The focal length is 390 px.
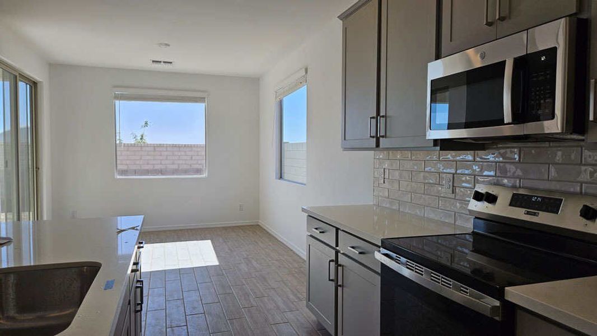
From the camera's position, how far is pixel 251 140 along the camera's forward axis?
6.91m

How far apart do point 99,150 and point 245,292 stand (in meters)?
3.89

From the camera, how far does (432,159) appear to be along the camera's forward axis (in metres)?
2.37

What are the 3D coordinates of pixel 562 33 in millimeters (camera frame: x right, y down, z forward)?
(875, -445, 1290)

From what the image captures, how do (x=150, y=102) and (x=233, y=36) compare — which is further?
(x=150, y=102)

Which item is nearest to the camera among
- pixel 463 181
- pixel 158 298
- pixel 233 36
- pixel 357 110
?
pixel 463 181

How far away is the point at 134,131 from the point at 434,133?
5.52 metres

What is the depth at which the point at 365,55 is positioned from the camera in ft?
8.55

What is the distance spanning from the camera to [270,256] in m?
4.86

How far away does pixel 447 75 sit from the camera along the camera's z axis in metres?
1.82

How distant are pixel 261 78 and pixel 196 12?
312 centimetres

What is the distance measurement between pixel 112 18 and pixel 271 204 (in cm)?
344

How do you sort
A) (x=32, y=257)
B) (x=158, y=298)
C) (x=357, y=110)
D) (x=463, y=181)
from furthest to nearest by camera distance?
(x=158, y=298) > (x=357, y=110) > (x=463, y=181) > (x=32, y=257)

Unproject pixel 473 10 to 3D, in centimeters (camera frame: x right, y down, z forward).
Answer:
(77, -69, 170)

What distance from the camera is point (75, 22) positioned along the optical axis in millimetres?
3918

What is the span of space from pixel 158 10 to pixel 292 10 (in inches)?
48.6

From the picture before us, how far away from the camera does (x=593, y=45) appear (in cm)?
125

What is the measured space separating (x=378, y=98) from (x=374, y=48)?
0.34 m

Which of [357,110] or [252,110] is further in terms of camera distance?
[252,110]

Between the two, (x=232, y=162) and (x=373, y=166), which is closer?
(x=373, y=166)

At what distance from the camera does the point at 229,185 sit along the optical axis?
22.3 feet

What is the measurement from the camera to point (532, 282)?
3.87 ft

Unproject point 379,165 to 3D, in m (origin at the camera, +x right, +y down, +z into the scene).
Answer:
(0.62, -0.02, 2.97)
